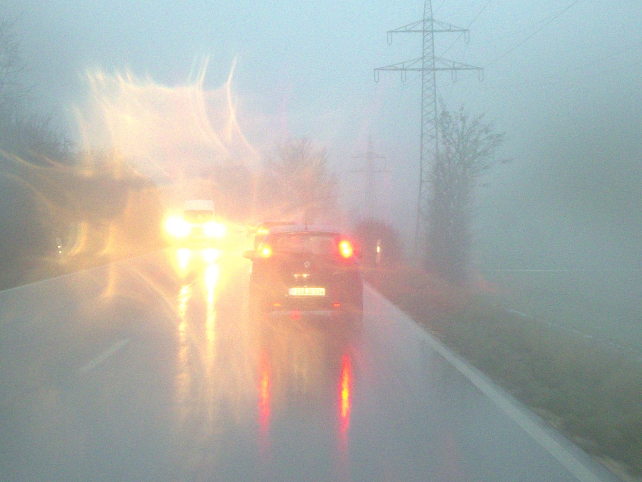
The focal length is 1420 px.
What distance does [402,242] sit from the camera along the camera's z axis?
42542mm

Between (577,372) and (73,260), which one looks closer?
(577,372)

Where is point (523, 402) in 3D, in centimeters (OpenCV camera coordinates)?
(171, 135, 1195)

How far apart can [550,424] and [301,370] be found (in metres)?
9.06

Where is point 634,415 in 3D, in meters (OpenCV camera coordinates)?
(2.37, 1.31, 10.71)

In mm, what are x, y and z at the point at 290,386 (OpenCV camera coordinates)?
(-420, 1996, 19535)

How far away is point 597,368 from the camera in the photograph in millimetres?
13759

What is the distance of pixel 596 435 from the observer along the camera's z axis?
33.7ft

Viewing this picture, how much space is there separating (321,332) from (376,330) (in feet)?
2.50

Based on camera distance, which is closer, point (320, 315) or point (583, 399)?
point (583, 399)

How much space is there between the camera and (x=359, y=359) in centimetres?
1951

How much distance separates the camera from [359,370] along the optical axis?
19.6 metres

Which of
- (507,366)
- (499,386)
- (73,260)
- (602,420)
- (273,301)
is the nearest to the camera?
(602,420)

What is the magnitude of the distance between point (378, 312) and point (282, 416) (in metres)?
1.94

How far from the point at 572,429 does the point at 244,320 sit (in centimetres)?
937

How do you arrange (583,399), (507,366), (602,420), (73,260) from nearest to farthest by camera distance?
(602,420), (583,399), (507,366), (73,260)

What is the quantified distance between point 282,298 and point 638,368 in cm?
703

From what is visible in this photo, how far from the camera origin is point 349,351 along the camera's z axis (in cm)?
1960

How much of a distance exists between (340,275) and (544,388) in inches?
279

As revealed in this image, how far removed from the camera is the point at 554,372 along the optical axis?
45.6 ft

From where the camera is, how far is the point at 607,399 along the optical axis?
1169cm

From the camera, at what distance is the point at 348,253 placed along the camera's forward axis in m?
19.6

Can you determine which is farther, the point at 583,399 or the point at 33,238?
the point at 33,238
